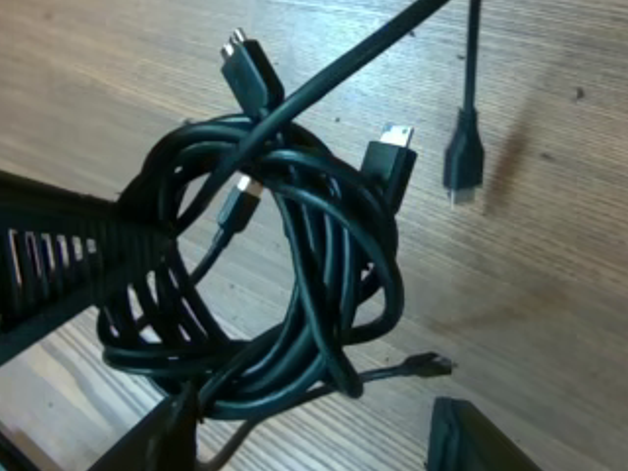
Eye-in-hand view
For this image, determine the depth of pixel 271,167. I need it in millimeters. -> 189mm
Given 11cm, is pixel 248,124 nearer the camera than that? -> no
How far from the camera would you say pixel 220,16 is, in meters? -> 0.454m
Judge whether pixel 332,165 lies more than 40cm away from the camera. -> no
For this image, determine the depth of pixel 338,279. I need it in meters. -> 0.191m
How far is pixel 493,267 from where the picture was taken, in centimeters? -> 35.0cm
